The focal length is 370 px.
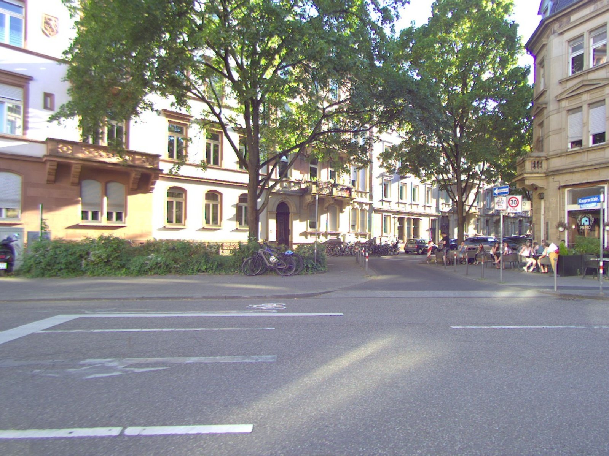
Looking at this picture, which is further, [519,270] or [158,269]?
[519,270]

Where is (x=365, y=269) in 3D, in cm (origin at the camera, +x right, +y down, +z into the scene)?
(249, 164, 1504)

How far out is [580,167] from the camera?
57.4ft

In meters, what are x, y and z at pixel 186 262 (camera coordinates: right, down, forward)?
(-4.22, 1.19, 13.77)

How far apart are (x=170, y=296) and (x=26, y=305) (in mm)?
2852

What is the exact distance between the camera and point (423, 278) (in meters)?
13.1

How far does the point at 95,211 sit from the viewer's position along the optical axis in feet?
67.8

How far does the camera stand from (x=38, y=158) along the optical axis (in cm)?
1876

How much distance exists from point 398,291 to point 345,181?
2140cm

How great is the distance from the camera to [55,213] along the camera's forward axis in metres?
19.3

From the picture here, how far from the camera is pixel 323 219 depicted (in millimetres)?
31332

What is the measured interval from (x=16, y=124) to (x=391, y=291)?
63.8ft

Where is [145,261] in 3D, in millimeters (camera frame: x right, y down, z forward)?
(-5574, 1123, 13508)

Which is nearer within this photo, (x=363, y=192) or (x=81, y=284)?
(x=81, y=284)

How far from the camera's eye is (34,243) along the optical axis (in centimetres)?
1321

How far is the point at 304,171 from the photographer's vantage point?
98.3ft

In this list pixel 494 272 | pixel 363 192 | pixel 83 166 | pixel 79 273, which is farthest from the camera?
pixel 363 192

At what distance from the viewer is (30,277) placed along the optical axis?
12.1 metres

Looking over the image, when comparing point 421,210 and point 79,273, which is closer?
point 79,273

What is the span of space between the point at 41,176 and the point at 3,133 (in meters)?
2.25

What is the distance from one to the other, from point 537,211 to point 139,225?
2266 cm

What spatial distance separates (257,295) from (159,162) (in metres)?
15.7

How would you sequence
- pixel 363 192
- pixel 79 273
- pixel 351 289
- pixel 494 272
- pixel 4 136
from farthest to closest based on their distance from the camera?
pixel 363 192, pixel 4 136, pixel 494 272, pixel 79 273, pixel 351 289
